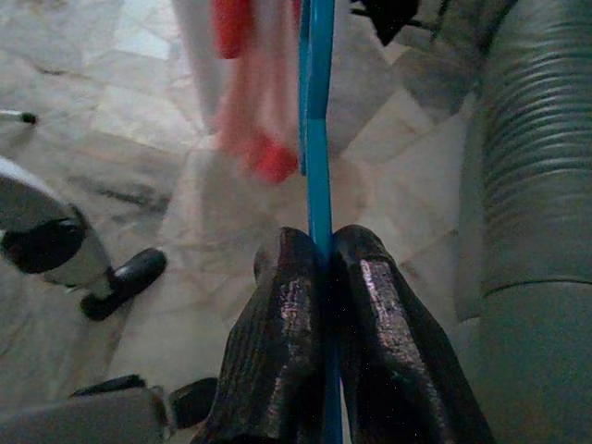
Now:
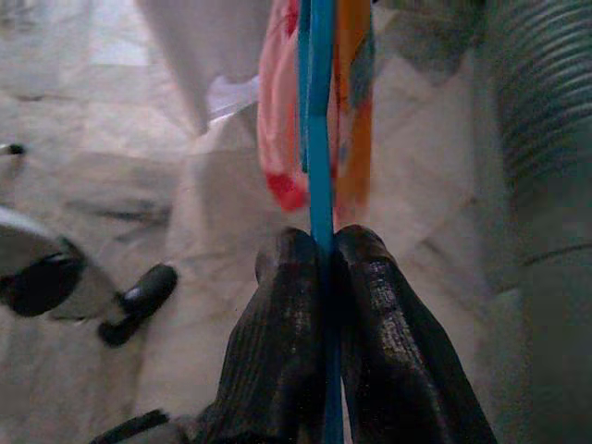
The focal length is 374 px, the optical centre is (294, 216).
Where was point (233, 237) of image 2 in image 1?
[225, 233]
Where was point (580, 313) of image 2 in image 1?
[528, 338]
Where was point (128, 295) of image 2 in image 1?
[117, 272]
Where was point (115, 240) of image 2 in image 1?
[111, 219]
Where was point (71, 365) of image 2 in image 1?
[50, 333]
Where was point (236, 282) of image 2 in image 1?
[222, 276]
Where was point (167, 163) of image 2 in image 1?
[173, 154]
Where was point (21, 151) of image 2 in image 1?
[34, 120]
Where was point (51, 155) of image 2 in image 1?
[62, 129]
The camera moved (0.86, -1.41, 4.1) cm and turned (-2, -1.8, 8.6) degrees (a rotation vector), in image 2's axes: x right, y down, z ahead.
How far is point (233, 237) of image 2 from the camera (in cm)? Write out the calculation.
Same point in image 1: (225, 233)
Lens distortion: small
Corrected for the turn = (225, 233) rotated by (2, 1.8, -8.6) degrees = (239, 229)
Parallax in y = 229 - 237 = -8 px, too small to triangulate
Depth by eye ≈ 79.2 cm
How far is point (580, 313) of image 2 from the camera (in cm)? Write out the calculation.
Same point in image 1: (528, 338)
Lens distortion: small
Corrected for the turn = (528, 338) rotated by (2, 1.8, -8.6) degrees = (557, 289)
Parallax in y = 289 - 313 = -24 px
Pixels from centre = 289 - 216 = 73 px
Depth = (focal length × move down - pixels from centre × move ahead) / parallax = (374 × (-1.41) - 73 × 4.1) / (-24) = (-527.34 - 299.3) / (-24) = -826.64 / (-24) = 34.4 cm
